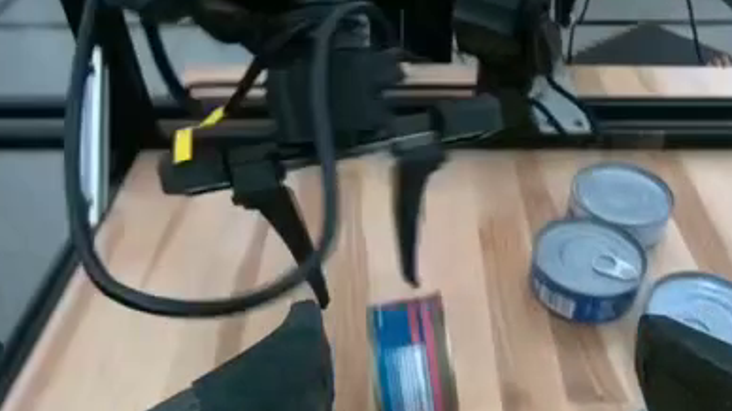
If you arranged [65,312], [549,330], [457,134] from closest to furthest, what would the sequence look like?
[457,134], [549,330], [65,312]

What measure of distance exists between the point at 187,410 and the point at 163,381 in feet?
1.239

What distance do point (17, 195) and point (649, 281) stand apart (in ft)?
1.890

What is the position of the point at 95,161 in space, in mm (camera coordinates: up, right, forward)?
(37, -229, 552)

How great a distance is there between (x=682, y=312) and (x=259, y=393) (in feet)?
1.310

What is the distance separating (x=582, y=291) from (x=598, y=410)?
0.272 ft

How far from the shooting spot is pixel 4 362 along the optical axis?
0.437 m

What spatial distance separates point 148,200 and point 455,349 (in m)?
0.313

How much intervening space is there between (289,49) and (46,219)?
37.7 cm

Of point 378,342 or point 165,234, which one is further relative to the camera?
point 165,234

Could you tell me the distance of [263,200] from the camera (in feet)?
1.066

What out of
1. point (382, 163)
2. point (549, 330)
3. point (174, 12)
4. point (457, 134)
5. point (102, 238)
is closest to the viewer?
point (174, 12)

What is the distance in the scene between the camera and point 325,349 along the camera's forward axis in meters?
0.098

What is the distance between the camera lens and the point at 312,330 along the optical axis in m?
0.097

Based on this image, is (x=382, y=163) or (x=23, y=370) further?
(x=382, y=163)

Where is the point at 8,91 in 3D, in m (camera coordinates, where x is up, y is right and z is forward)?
(0.420, -1.316, 2.439)

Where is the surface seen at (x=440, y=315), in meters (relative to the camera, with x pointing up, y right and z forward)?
(-0.063, 0.043, 0.345)

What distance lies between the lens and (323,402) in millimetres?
98

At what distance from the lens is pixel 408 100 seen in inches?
26.01

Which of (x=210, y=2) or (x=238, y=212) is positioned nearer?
(x=210, y=2)

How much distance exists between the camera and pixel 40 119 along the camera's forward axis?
65.6 centimetres

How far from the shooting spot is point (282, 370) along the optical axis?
0.082 m

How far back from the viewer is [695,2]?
9.960ft
